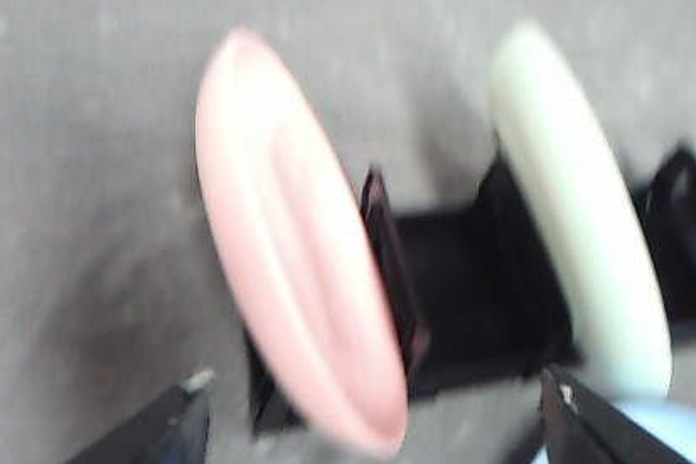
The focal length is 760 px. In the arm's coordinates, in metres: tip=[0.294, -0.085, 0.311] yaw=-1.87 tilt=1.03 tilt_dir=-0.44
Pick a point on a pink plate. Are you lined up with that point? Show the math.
Pink plate: pixel (275, 238)
Where the gripper would land if lowered straight down: below the image
Offset right in the image ~ -0.012 m
Offset up in the image ~ 0.114 m
Image right, in the arm's axes = (cos(yaw), sin(yaw)) = (cos(-1.87), sin(-1.87)) = (-0.295, -0.956)
Image up, in the arm's axes = (-sin(yaw), cos(yaw)) = (0.956, -0.295)
Move = offset right * image right + offset up * image up = -0.012 * (-0.295, -0.956) + 0.114 * (0.956, -0.295) = (0.113, -0.022) m
New position = tip + move = (0.294, -0.085) + (0.113, -0.022) = (0.407, -0.107) m
Length of the move = sqrt(0.113**2 + (-0.022)**2) = 0.115 m
Lined up (within 0.02 m)? 0.115 >= 0.02, so no
